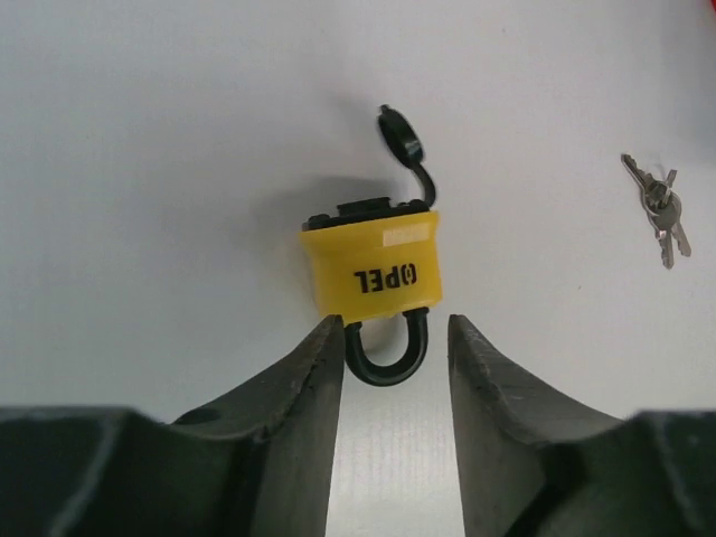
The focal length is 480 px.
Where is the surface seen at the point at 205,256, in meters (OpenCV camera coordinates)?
(-0.051, -0.004, 0.169)

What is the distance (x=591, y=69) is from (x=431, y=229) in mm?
150

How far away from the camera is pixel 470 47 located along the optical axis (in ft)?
0.697

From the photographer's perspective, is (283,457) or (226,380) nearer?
(283,457)

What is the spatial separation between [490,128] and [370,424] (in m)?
0.138

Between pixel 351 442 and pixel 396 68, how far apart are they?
0.151 meters

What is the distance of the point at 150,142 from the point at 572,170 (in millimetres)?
186

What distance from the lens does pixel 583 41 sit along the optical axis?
0.781ft

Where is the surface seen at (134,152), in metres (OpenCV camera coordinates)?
(-0.072, -0.038, 0.163)

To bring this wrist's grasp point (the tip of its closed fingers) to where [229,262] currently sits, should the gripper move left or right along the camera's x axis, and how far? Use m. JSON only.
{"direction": "left", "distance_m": 0.056}

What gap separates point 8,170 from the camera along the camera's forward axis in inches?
5.96

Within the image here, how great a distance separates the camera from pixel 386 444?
187 mm

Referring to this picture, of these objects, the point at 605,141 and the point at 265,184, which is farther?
the point at 605,141

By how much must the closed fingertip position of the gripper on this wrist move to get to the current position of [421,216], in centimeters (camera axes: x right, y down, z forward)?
(1.0, -3.6, 1.6)

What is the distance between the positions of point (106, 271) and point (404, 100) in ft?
0.419

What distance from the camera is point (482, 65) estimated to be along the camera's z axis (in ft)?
0.704

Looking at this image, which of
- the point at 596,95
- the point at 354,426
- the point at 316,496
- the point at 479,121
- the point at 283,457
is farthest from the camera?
the point at 596,95

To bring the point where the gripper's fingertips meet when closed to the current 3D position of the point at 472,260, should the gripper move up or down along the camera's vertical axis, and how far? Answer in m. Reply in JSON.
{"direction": "up", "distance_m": 0.022}

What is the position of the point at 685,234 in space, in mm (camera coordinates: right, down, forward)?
(187, -20, 257)

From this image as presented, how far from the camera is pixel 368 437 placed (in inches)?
7.27

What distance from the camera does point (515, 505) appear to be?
0.198ft

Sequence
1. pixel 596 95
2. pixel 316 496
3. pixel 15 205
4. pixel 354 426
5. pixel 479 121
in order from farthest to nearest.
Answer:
pixel 596 95
pixel 479 121
pixel 354 426
pixel 15 205
pixel 316 496

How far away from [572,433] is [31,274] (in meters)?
0.155

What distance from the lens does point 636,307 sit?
0.786ft

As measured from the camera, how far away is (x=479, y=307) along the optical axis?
205 mm

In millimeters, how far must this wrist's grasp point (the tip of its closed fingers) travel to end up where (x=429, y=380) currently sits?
56

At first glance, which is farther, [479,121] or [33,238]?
[479,121]
